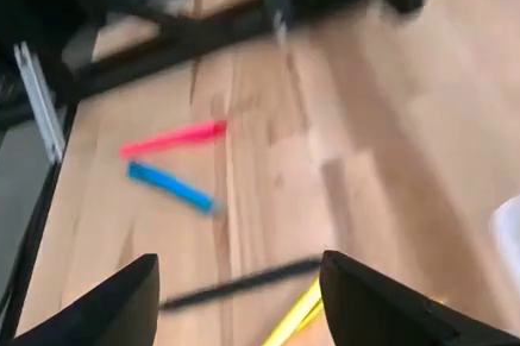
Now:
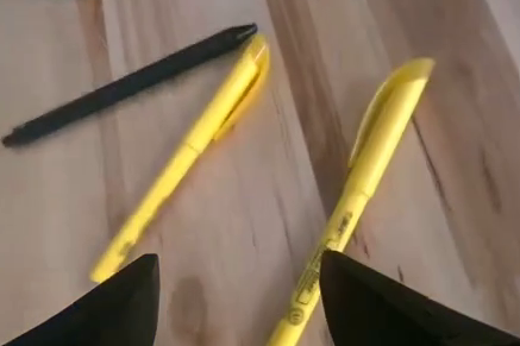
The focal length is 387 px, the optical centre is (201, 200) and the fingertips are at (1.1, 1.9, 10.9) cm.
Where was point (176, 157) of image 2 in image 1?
[270, 338]
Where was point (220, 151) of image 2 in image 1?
[300, 339]
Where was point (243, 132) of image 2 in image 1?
[316, 328]
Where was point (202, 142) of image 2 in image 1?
[288, 331]
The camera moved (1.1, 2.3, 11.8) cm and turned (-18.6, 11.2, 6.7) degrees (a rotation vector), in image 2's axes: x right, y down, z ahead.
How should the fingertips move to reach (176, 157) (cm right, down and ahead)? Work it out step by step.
In image 1: (270, 338)
Lens distortion: too large to triangulate
Depth by eye ≈ 17.6 cm
Right of the camera = (x - centre x) · depth / focal length = (176 - 201) · 17.6 / 387 = -1.1 cm
Down from the camera = (y - centre y) · depth / focal length = (157 - 200) · 17.6 / 387 = -2.0 cm
Offset = (right, down, depth) - fingertips = (-1.1, -2.0, 17.6) - (1.1, 1.9, 10.9) = (-2.2, -3.9, 6.7) cm
Between the fingers? no
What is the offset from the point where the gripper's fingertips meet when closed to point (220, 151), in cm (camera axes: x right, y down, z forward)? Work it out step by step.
In image 1: (300, 339)
Lens distortion: small
Without the rotation = (300, 339) rotated by (18.6, -11.2, -6.7) degrees = (226, 199)
Parallax in y = 199 - 151 = 48 px
Pixels from centre = 199 - 200 = -1 px
Depth = (focal length · move down - pixels from centre · move ahead) / parallax = (387 · 2.3 - (-1) · 11.8) / 48 = (890.1 - (-11.8)) / 48 = 901.9 / 48 = 18.8 cm
Right of the camera = (x - centre x) · depth / focal length = (220 - 201) · 18.8 / 387 = 0.9 cm
Down from the camera = (y - centre y) · depth / focal length = (151 - 200) · 18.8 / 387 = -2.4 cm
Offset = (right, down, depth) - fingertips = (0.9, -2.4, 18.8) - (1.1, 1.9, 10.9) = (-0.2, -4.3, 7.9) cm
Between the fingers? no
